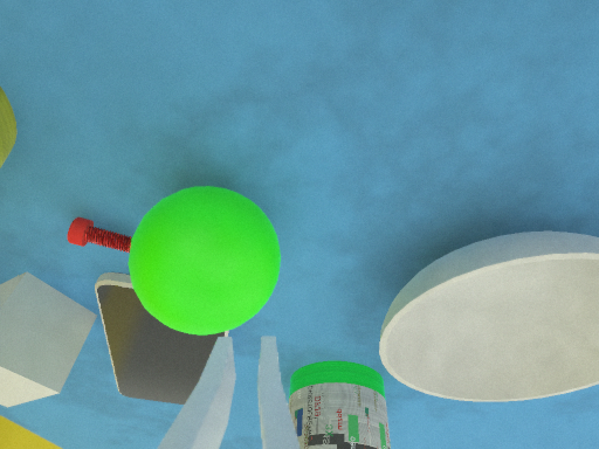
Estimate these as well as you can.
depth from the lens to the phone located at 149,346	24.6 cm
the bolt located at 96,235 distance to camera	17.7 cm
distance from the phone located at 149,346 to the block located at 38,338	6.2 cm
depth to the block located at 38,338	20.5 cm
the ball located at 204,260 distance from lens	12.5 cm
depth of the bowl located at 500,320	21.5 cm
